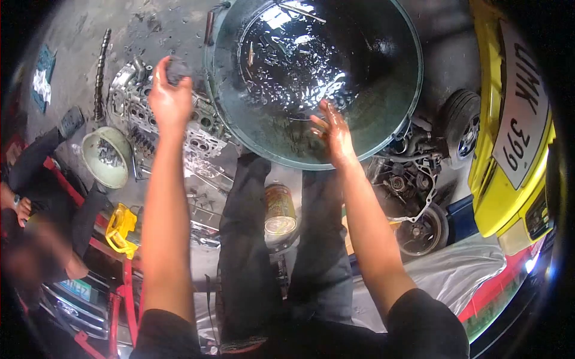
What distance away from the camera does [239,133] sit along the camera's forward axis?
1.433 ft

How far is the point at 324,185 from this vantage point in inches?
24.30

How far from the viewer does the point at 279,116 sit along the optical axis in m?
0.631

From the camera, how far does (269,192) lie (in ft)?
3.049

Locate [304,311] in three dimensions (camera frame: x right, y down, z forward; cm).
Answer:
(6.3, 32.0, 38.8)

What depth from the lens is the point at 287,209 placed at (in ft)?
2.742

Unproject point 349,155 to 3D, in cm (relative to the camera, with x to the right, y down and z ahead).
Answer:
(13.6, -5.9, 33.8)

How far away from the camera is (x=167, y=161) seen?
9.31 inches

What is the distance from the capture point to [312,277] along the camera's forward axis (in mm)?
425

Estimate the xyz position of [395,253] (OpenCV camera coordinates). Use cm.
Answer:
(21.1, 12.3, 26.8)

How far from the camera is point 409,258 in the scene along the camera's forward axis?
1.028 meters

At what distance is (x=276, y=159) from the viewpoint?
19.36 inches
